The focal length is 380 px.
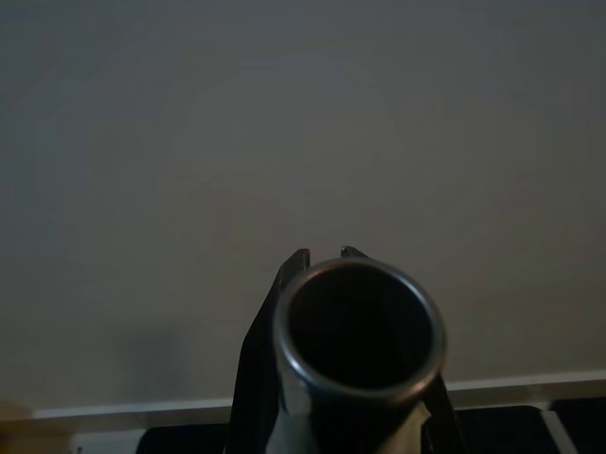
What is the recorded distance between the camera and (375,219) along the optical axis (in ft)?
1.486

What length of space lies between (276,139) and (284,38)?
9.6 centimetres

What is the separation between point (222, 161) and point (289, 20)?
15.1 centimetres

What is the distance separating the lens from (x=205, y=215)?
0.441 m

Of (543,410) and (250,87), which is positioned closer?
(250,87)

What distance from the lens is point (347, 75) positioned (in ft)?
1.139

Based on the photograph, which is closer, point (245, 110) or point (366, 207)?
point (245, 110)

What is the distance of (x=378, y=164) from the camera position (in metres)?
0.407

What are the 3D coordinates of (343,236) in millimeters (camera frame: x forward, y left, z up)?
(467, -50, -10)

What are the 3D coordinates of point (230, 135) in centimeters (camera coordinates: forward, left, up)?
(38.1, 7.1, 9.3)

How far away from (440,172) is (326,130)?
0.449ft

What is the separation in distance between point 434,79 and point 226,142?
20.8cm

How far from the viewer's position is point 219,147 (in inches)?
15.29

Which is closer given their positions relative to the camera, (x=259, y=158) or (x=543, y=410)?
(x=259, y=158)

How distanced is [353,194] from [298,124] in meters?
0.104

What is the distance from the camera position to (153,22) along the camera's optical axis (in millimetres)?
315

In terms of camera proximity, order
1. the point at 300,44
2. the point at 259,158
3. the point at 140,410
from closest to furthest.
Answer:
the point at 300,44
the point at 259,158
the point at 140,410

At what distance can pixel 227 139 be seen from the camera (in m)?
0.384

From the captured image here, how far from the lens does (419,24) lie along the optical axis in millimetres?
323

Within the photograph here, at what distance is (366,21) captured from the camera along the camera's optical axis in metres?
0.319

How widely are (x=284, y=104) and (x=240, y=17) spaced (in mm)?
83

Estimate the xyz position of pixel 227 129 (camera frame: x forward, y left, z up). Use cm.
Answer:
(37.7, 7.3, 9.9)

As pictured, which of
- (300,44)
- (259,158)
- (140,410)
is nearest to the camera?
(300,44)
